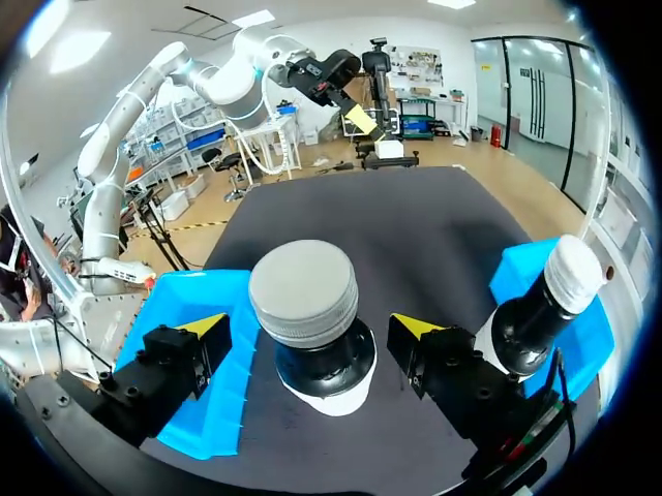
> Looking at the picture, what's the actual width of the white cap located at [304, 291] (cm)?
Roughly 3 centimeters.
